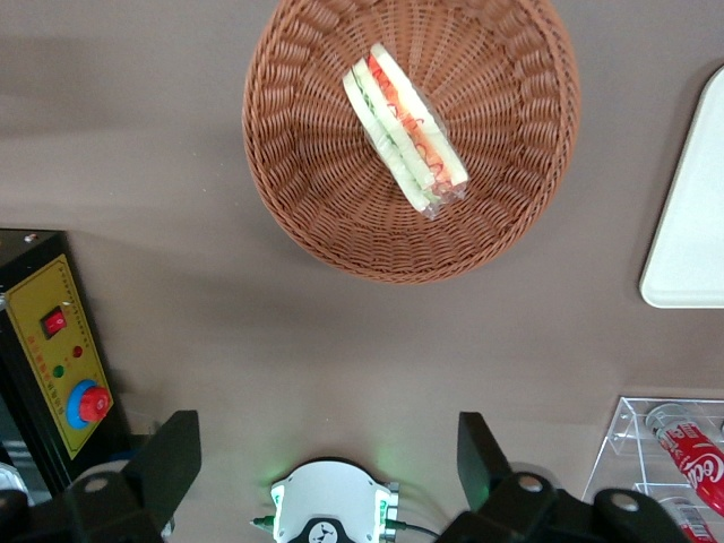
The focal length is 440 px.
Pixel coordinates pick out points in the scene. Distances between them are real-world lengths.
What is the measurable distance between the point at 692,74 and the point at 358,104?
313mm

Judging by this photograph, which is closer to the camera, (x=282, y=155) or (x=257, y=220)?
(x=282, y=155)

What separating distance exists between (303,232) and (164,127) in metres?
0.178

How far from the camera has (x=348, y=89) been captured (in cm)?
37.8

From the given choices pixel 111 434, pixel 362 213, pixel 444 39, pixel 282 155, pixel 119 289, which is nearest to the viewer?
pixel 444 39

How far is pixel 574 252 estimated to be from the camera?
1.617 feet

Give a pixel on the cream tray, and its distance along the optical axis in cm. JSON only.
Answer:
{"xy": [690, 226], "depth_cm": 47.2}

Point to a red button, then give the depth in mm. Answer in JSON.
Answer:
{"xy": [95, 404], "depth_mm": 529}

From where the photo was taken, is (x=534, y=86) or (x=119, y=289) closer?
(x=534, y=86)

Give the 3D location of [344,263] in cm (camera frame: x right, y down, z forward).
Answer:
(-2.1, -1.5, 44.8)

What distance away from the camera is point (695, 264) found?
493mm

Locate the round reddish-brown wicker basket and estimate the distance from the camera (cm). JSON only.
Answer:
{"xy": [307, 170], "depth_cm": 44.6}

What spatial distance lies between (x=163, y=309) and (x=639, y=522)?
55.1 centimetres

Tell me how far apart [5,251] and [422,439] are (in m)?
0.556

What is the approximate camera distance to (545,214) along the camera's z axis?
1.549 ft

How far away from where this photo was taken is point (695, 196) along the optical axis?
456mm

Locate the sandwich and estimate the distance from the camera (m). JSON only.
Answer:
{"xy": [406, 127], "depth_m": 0.347}

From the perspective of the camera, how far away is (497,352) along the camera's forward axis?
56.2 cm

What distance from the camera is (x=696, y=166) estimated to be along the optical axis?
441 mm

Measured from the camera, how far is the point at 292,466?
2.226 ft

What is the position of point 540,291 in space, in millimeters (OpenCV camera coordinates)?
(207, 16, 517)
